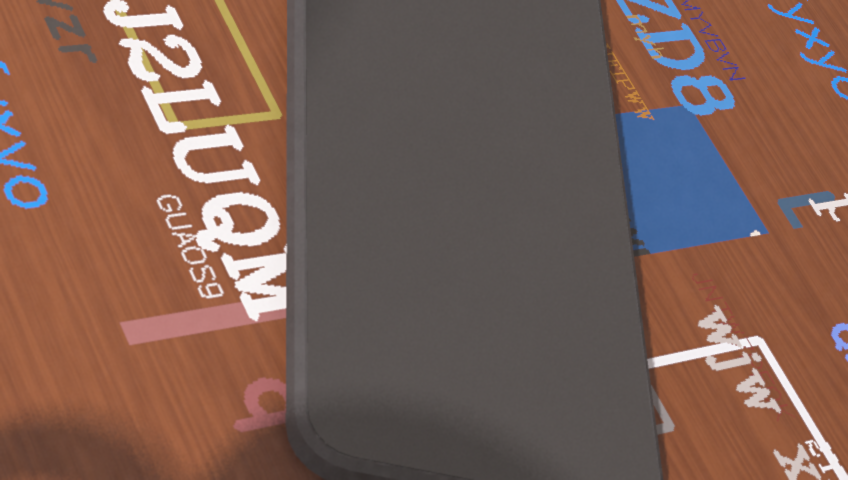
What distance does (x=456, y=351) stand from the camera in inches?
16.27

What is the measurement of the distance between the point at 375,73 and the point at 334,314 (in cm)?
6.9

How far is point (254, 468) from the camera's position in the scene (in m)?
0.388

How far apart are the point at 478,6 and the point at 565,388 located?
4.11 inches

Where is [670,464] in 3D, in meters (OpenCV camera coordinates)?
(0.050, 0.046, 0.428)

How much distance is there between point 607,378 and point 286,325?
0.067 m

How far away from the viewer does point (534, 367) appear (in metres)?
0.419

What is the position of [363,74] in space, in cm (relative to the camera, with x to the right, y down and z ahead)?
(-1.3, -3.6, 45.1)

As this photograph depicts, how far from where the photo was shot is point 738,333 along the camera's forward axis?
460mm

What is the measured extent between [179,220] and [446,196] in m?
0.058

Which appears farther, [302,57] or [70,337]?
[302,57]

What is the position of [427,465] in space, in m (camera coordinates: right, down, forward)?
(0.001, 0.042, 0.393)

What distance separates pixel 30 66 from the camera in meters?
0.427

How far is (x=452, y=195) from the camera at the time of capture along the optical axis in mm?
439

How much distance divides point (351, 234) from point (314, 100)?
35 mm

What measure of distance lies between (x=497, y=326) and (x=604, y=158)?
61 millimetres

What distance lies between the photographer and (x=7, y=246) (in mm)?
397

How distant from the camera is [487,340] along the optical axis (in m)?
0.418

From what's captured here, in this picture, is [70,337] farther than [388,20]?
No

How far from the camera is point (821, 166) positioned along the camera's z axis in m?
0.507
